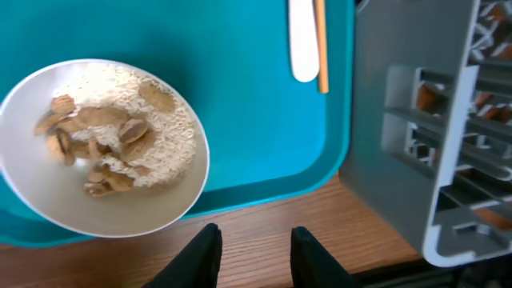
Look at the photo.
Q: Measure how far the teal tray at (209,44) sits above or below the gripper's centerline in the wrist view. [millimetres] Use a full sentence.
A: To line the gripper up with the teal tray in its own frame, it must move 55 mm up.
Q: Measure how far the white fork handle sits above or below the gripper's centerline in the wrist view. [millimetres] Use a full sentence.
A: To line the gripper up with the white fork handle in its own frame, it must move 65 mm up.
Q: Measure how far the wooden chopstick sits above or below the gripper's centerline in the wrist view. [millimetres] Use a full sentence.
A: To line the gripper up with the wooden chopstick in its own frame, it must move 21 mm up.
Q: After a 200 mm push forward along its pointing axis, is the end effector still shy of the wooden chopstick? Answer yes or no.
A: No
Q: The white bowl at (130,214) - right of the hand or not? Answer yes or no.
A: No
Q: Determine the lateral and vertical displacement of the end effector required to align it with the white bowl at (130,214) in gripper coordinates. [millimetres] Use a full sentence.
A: To center the white bowl at (130,214) on the tool axis, the gripper moves 92 mm left and 58 mm down.
